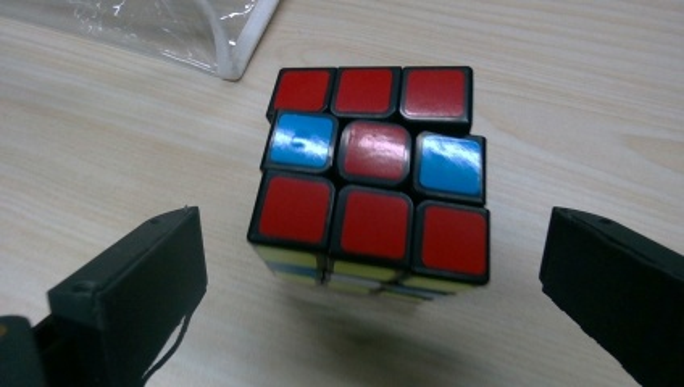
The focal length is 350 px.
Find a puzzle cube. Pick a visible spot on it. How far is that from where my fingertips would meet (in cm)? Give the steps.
Where the fingertips would meet: at (369, 213), depth ~ 11.2 cm
Puzzle cube: at (371, 173), depth ~ 8.7 cm
Ahead = object depth - fingertip depth = 8.7 - 11.2 = -2.5 cm
Right of the fingertips ~ -0.1 cm
Down from the fingertips ~ -1.1 cm
Distance = sqrt(ahead**2 + right**2 + down**2) = sqrt((-2.5)**2 + (-0.1)**2 + (-1.1)**2) = 2.7 cm
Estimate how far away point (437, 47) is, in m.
0.182
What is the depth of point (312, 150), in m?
0.089
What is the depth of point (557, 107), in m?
0.165
